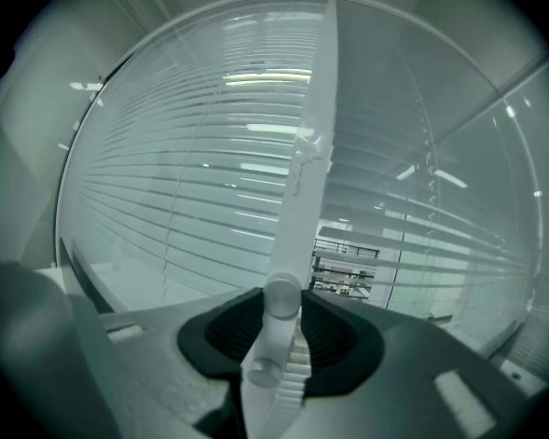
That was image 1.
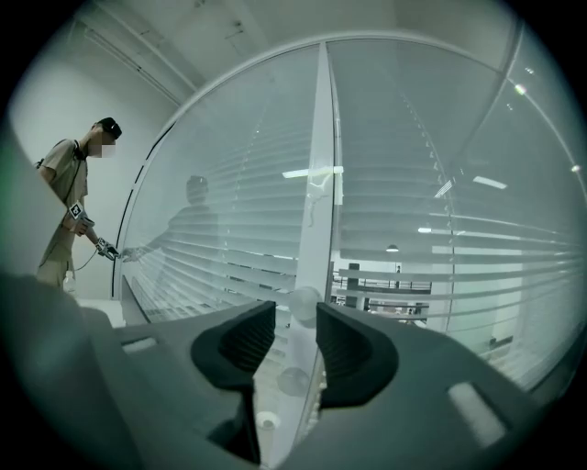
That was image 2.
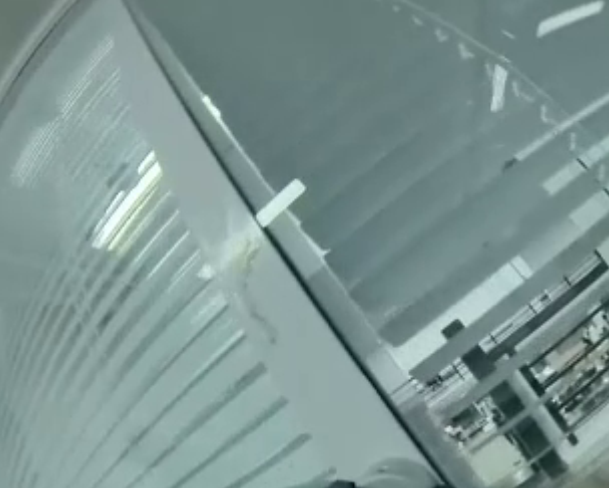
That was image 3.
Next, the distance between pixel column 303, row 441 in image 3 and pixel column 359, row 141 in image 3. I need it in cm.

distance from pixel column 303, row 441 in image 3 to pixel column 359, row 141 in image 3 is roughly 16.0 centimetres

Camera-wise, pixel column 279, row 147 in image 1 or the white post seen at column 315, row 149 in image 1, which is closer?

Measured from the camera, the closer of pixel column 279, row 147 in image 1 and the white post seen at column 315, row 149 in image 1 is the white post seen at column 315, row 149 in image 1.

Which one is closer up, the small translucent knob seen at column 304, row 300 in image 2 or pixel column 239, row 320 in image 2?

Comparing how far the small translucent knob seen at column 304, row 300 in image 2 and pixel column 239, row 320 in image 2 are from the camera, the nearer is pixel column 239, row 320 in image 2.

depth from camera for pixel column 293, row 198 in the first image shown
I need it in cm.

Pixel column 293, row 198 in the first image shown lies at roughly 11.5 centimetres from the camera.

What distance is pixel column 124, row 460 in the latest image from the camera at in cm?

The depth at pixel column 124, row 460 in the latest image is 18.3 centimetres.

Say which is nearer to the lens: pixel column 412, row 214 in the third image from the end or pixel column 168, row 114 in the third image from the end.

Looking at pixel column 412, row 214 in the third image from the end and pixel column 168, row 114 in the third image from the end, the camera sits closer to pixel column 412, row 214 in the third image from the end.

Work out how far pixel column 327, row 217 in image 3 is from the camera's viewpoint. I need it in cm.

The distance from the camera to pixel column 327, row 217 in image 3 is 15.7 centimetres.

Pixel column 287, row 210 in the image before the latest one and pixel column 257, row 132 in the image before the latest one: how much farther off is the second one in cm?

The camera's distance to pixel column 257, row 132 in the image before the latest one is greater than its distance to pixel column 287, row 210 in the image before the latest one by 6.9 centimetres.

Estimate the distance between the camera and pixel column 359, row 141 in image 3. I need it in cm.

Relative to the camera, pixel column 359, row 141 in image 3 sits at a depth of 16.5 centimetres.

